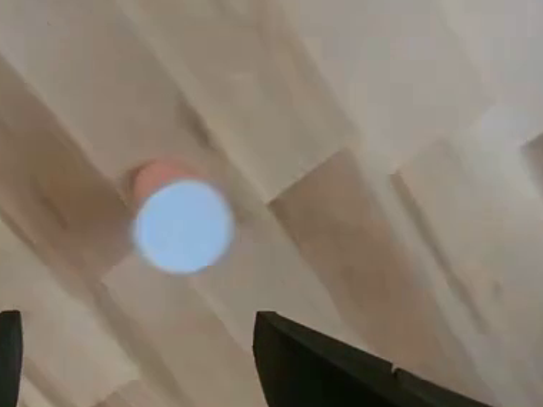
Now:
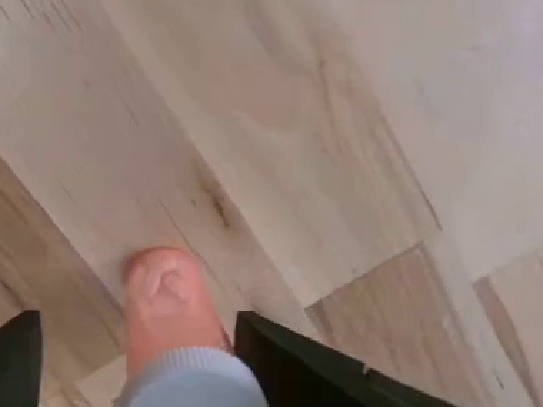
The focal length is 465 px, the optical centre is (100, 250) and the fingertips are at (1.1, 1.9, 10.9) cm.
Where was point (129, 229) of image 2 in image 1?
[133, 149]
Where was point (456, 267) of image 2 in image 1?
[373, 166]
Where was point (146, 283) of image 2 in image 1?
[147, 189]
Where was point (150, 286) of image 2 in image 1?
[150, 190]
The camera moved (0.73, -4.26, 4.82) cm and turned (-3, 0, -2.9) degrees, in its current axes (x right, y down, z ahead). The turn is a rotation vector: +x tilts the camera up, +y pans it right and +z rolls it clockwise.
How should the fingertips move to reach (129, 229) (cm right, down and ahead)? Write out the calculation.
In image 1: (133, 149)
Lens distortion: small
Without the rotation = (133, 149) rotated by (3, 0, 2.9) degrees = (139, 125)
Parallax in y = 125 − 229 = -104 px
Pixels from centre = 125 − 250 = -125 px
Depth = (focal length × move down − pixels from centre × move ahead) / parallax = (465 × (-4.26) − (-125) × 4.82) / (-104) = (-1980.9 − (-602.5)) / (-104) = -1378.4 / (-104) = 13.3 cm
Right of the camera = (x − centre x) × depth / focal length = (129 − 100) × 13.3 / 465 = 0.8 cm
Down from the camera = (y − centre y) × depth / focal length = (229 − 250) × 13.3 / 465 = -0.6 cm
Offset = (right, down, depth) − fingertips = (0.8, -0.6, 13.3) − (1.1, 1.9, 10.9) = (-0.3, -2.5, 2.4) cm
Between the fingers? no
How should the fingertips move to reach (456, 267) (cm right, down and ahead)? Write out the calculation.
In image 1: (373, 166)
Lens distortion: small
Without the rotation = (373, 166) rotated by (3, 0, 2.9) degrees = (380, 155)
Parallax in y = 155 − 267 = -112 px
Pixels from centre = 155 − 250 = -95 px
Depth = (focal length × move down − pixels from centre × move ahead) / parallax = (465 × (-4.26) − (-95) × 4.82) / (-112) = (-1980.9 − (-457.9)) / (-112) = -1523 / (-112) = 13.6 cm
Right of the camera ≈ 10.6 cm
Down from the camera ≈ 0.5 cm
Offset = (right, down, depth) − fingertips = (10.6, 0.5, 13.6) − (1.1, 1.9, 10.9) = (9.5, -1.4, 2.7) cm
Between the fingers? no
